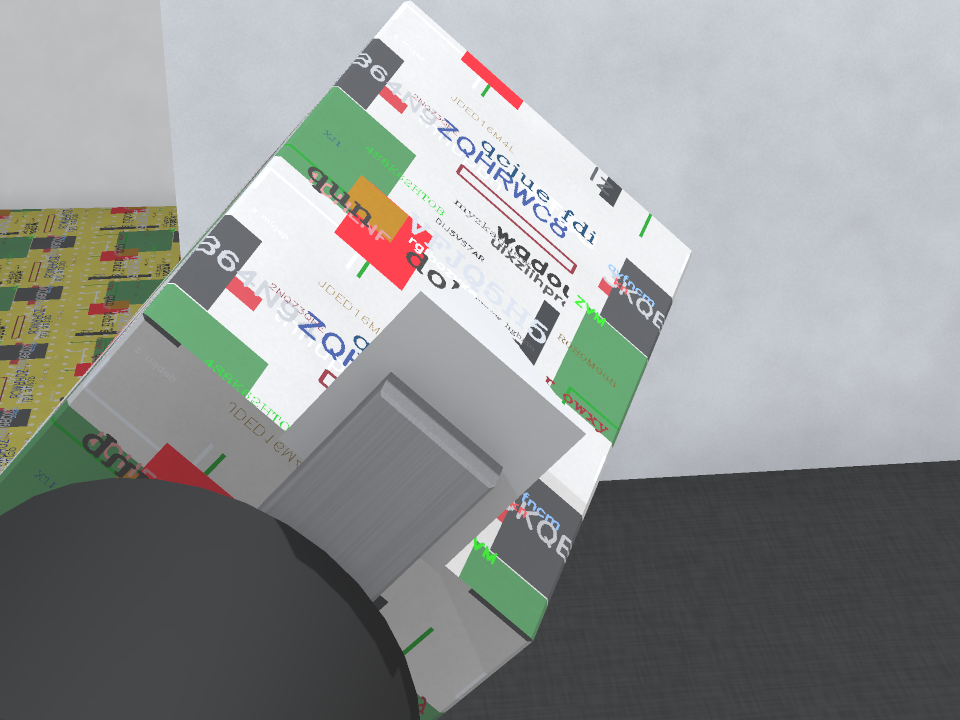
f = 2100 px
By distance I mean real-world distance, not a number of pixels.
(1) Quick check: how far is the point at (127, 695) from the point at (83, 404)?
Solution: about 0.086 meters
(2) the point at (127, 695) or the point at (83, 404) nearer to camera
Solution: the point at (127, 695)
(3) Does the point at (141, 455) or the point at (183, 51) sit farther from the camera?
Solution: the point at (183, 51)
